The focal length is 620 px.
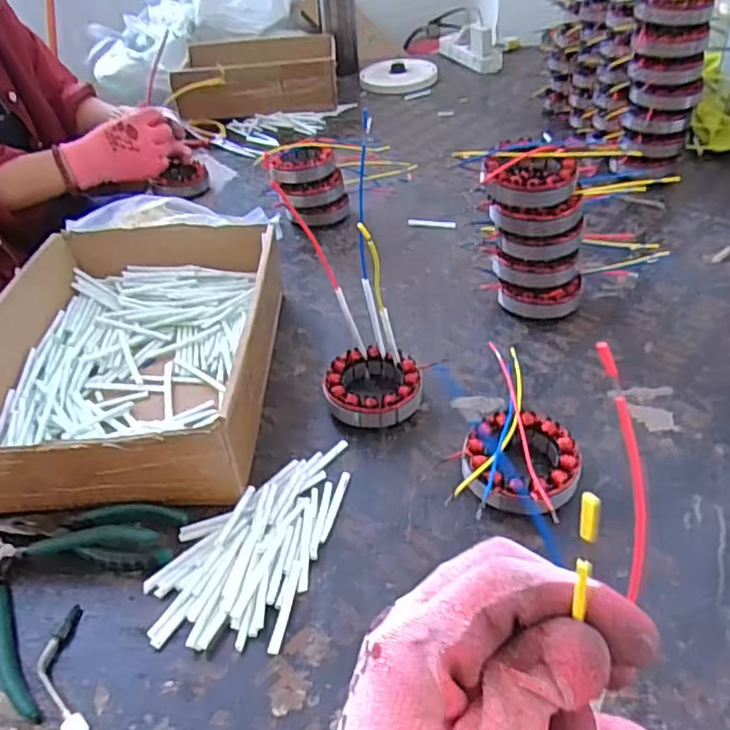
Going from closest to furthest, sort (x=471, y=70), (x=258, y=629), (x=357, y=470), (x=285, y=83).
(x=258, y=629), (x=357, y=470), (x=285, y=83), (x=471, y=70)

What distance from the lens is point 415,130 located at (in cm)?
106.7

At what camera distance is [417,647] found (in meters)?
0.182

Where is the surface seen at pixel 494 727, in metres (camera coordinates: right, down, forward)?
(0.037, 0.104, 0.176)

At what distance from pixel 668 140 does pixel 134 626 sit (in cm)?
84.3

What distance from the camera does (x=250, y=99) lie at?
1.133 metres

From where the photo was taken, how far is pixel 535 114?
3.602 ft

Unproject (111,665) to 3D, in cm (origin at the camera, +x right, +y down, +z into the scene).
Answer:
(-16.3, 19.3, 39.8)

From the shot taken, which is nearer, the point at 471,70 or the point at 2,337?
the point at 2,337

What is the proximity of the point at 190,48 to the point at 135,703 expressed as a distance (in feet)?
3.998

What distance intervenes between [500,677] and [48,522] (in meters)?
0.400

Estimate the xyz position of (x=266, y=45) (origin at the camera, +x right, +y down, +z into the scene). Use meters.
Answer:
(-0.202, -0.652, 1.260)

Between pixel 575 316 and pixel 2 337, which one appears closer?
pixel 2 337

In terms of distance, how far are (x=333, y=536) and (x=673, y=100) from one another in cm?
69.9

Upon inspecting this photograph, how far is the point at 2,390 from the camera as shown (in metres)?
0.542

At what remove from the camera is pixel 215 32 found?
1328mm

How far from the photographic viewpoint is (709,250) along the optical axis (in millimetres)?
722

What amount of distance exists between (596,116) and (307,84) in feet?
1.675

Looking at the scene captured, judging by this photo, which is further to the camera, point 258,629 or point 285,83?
point 285,83

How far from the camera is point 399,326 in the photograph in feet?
2.176

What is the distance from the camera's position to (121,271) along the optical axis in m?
0.687

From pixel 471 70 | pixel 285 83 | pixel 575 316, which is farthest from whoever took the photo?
pixel 471 70

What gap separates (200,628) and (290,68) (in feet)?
3.249
